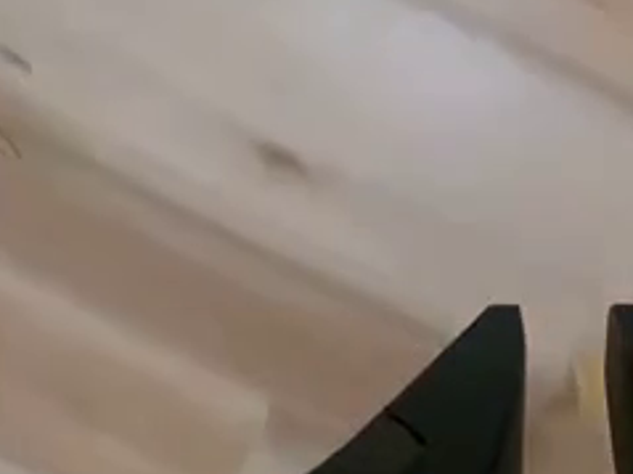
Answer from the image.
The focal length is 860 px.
The range from the camera to the spot at (512, 191) is 22.2 cm.
The z-distance from the camera to the spot at (221, 86) is 23.5 cm.
The camera is separated from the spot at (425, 3) by 22.6 cm.
In camera coordinates, the spot at (112, 379) has a depth of 23.9 cm.
In this image, the depth of the spot at (170, 226) is roughly 23.7 cm.
